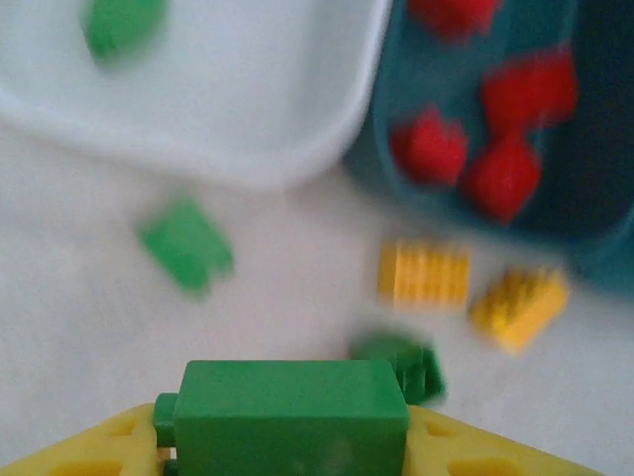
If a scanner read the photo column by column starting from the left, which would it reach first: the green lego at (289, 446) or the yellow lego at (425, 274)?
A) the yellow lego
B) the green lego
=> B
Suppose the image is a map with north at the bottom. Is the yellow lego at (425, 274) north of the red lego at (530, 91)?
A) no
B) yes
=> B
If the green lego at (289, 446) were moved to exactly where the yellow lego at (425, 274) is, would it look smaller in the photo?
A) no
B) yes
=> B
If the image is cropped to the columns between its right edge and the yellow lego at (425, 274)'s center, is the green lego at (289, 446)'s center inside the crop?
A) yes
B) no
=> B
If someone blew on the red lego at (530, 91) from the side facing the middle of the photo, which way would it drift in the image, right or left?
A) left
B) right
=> B
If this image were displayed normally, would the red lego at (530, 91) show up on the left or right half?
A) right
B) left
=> A
